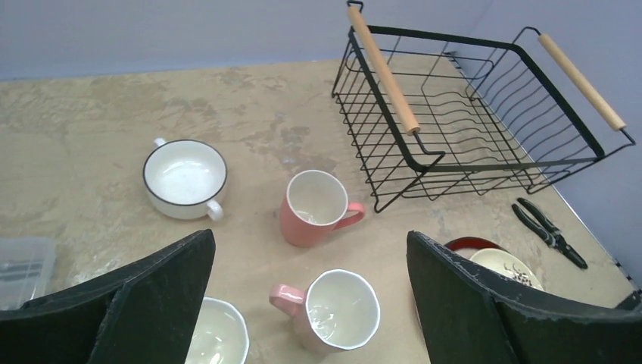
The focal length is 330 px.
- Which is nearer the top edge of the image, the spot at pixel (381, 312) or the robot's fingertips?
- the robot's fingertips
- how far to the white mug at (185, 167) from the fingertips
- 15 inches
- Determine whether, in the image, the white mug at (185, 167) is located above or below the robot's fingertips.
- above
